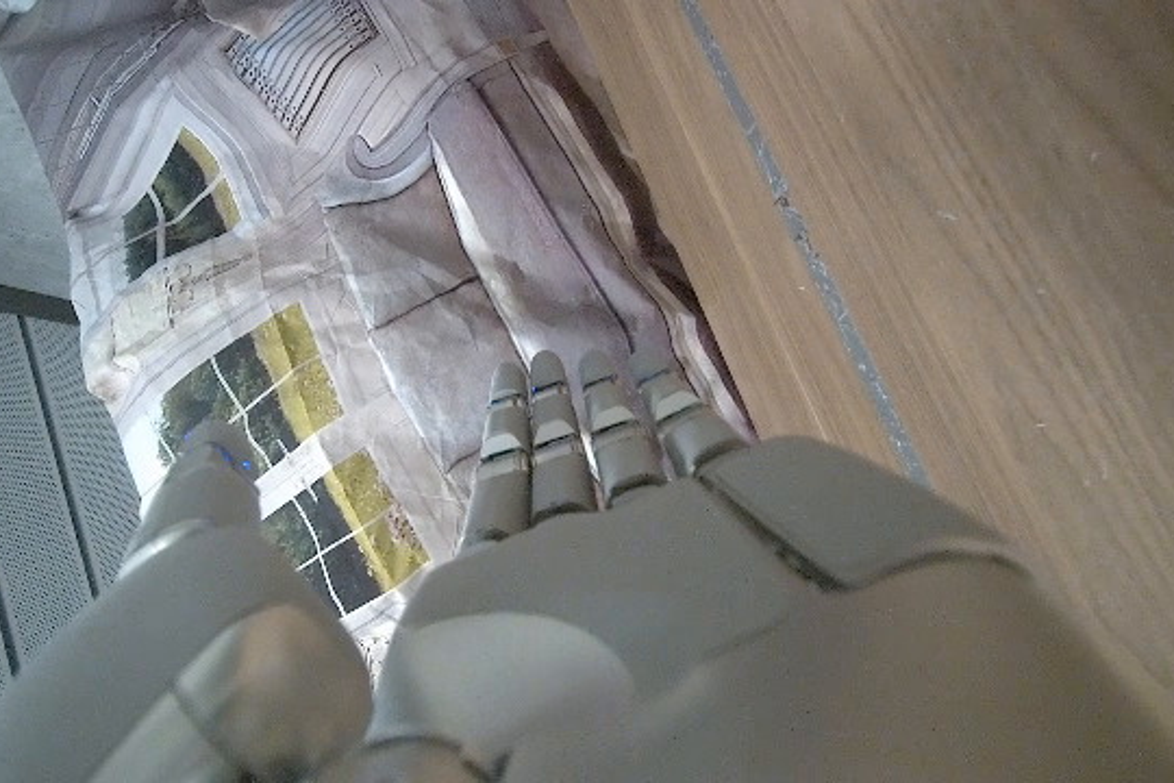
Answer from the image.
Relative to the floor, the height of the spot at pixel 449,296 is 26.5 cm.
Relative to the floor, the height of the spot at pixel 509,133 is 12.8 cm.
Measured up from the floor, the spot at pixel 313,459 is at 47.7 cm.
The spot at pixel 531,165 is 11.9 cm above the floor.
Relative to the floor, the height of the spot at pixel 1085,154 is 0.0 cm.
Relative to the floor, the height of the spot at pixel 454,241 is 24.0 cm.
